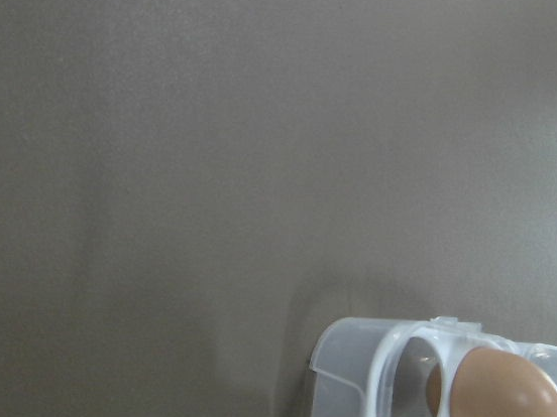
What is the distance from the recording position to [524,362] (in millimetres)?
180

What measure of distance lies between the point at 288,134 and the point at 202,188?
4.5 cm

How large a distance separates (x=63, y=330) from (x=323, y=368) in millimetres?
93

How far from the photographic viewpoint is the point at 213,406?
15.2cm

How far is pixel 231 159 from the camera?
6.50 inches

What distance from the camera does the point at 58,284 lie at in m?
0.126

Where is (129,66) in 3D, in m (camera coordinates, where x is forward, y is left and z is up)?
(0.144, 0.045, 0.043)

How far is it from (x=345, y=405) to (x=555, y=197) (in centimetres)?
27.3

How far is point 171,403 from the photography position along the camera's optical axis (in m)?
0.142

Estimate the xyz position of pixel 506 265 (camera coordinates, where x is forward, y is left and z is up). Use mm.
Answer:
(290, -141, -35)

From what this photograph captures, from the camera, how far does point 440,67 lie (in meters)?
0.258

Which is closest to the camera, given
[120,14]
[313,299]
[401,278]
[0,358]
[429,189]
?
[0,358]

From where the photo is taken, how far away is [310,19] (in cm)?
19.6

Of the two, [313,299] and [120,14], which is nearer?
[120,14]

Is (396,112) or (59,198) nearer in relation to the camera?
(59,198)

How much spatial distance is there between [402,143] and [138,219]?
140 mm

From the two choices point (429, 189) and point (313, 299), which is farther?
point (429, 189)

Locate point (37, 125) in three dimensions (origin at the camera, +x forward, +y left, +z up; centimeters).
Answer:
(12.6, 6.4, 2.2)

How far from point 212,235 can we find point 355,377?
0.229 feet

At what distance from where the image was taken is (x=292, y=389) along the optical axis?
0.567ft

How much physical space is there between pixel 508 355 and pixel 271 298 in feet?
0.323

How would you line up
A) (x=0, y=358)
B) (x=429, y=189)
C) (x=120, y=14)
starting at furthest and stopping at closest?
(x=429, y=189)
(x=120, y=14)
(x=0, y=358)

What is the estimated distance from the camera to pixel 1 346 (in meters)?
0.116
